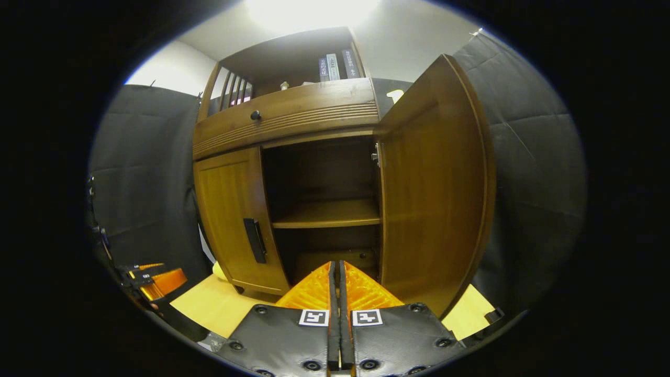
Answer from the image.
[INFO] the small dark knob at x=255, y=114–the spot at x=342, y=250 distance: 750 mm
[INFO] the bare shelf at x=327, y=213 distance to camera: 465 mm
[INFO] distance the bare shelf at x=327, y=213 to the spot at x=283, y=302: 390 mm
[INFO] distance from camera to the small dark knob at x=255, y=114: 325 mm
